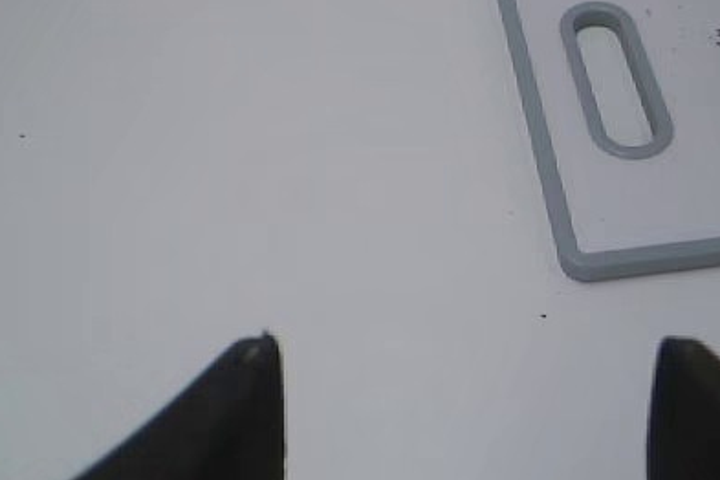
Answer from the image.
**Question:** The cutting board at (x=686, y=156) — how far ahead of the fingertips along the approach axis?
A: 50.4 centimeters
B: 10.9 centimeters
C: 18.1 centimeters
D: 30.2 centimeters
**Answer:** D

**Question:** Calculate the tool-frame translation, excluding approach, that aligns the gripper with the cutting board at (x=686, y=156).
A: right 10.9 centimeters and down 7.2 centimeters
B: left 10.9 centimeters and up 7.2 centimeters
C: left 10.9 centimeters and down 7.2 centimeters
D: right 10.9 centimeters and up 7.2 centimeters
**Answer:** A

